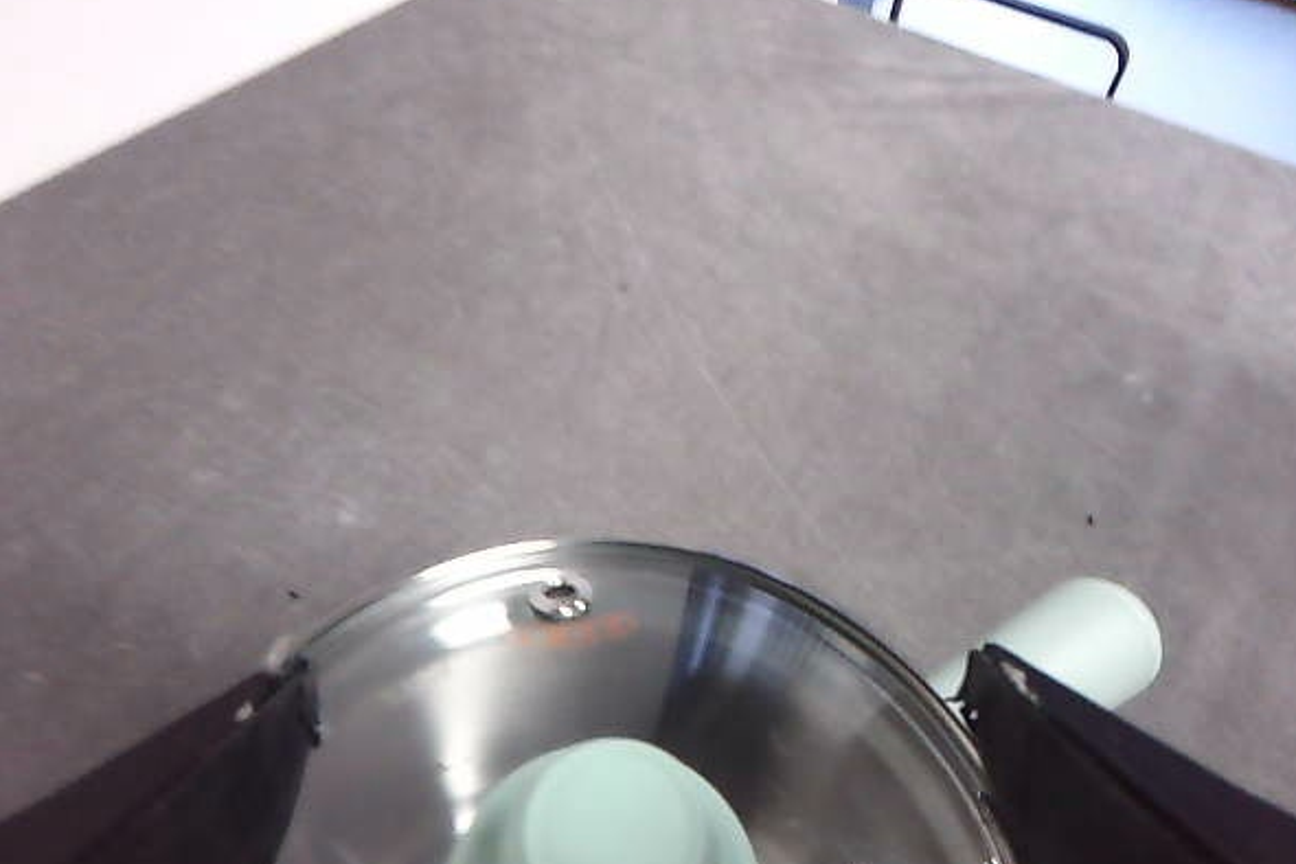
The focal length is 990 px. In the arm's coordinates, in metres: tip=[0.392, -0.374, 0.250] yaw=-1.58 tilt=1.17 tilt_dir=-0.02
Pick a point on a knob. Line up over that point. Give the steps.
Knob: pixel (601, 862)
Where the gripper would land: (648, 787)
Offset right in the picture: about -0.006 m
Offset up in the picture: about -0.010 m
Picture right, in the arm's axes = (cos(yaw), sin(yaw)) = (cos(-1.58), sin(-1.58)) = (-0.009, -1.000)
Picture up, in the arm's axes = (-sin(yaw), cos(yaw)) = (1.000, -0.009)
Move = offset right * picture right + offset up * picture up = -0.006 * (-0.009, -1.000) + (-0.010) * (1.000, -0.009) = (-0.010, 0.006) m
Target = tip + move = (0.392, -0.374) + (-0.010, 0.006) = (0.382, -0.368) m
Length of the move = sqrt((-0.010)^2 + 0.006^2) = 0.012 m
Already lined up (within 0.02 m)? 0.012 < 0.02, so yes
